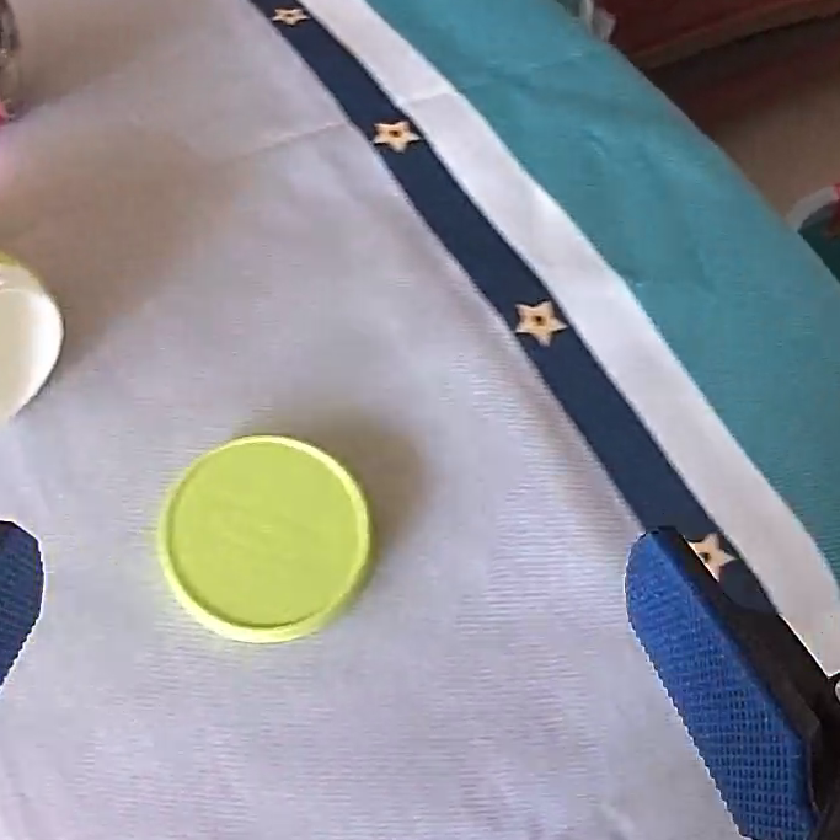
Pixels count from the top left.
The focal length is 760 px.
Question: How wide should I open the fingers to get around the yellow-green lid?
Answer: Approximately 54 mm.

